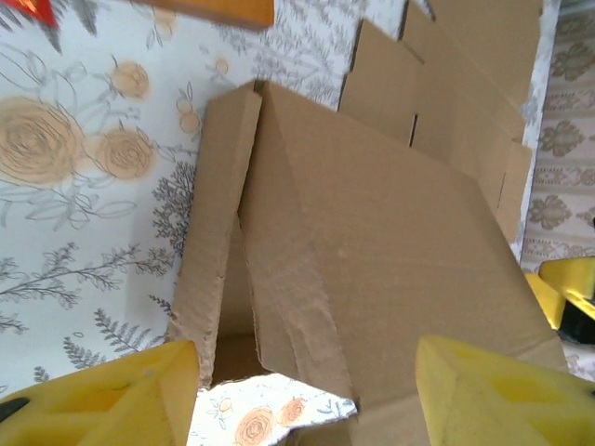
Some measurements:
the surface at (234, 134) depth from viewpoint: 18.7 centimeters
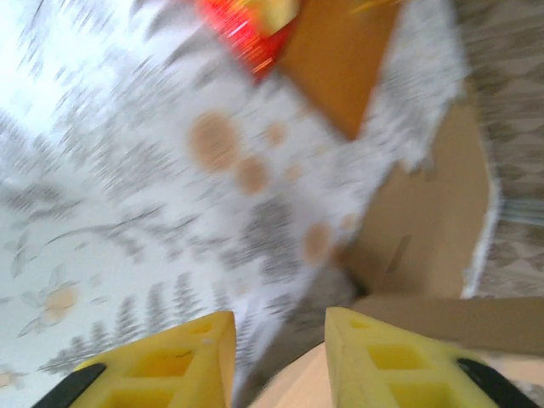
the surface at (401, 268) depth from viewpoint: 45.9 centimeters
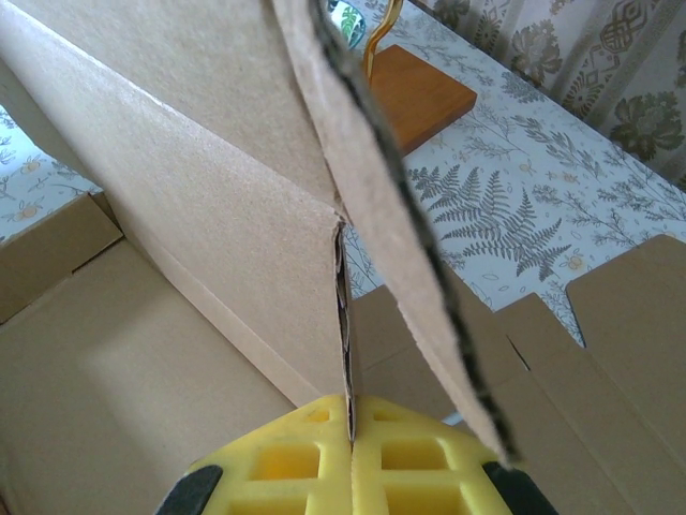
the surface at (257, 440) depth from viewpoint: 7.1 centimeters
